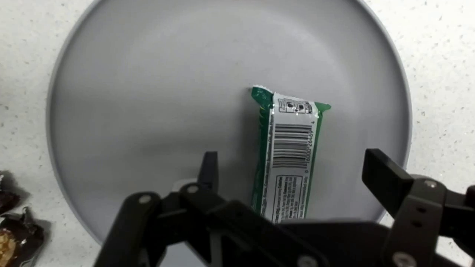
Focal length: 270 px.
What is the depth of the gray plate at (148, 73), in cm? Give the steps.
True size ≈ 26.0 cm
Edges: (47, 125), (408, 97)
Size in pixels = √((408 - 47)² + (125 - 97)²) = 362 px
Distance = focal length × true size / size in pixels = 270 × 26.0 / 362 = 19.4 cm
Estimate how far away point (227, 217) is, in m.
0.089
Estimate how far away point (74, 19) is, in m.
0.192
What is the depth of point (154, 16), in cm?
18.7
